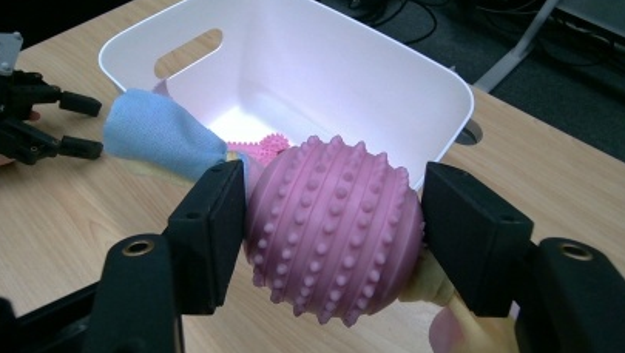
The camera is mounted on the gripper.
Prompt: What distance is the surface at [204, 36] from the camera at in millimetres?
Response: 497 millimeters.

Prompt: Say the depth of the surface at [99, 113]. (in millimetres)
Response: 412 millimeters.

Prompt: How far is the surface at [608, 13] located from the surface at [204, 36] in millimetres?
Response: 1538 millimeters.

